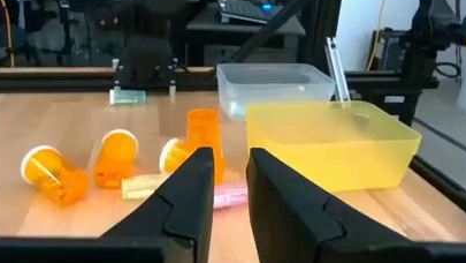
in the frame, does the yellow bin at pixel (344, 143) sit left or right of the orange bottle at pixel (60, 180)? Return JSON. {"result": "right"}
Is the orange bottle too big across to fit between gripper fingers set to 2 centimetres? Return JSON. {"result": true}
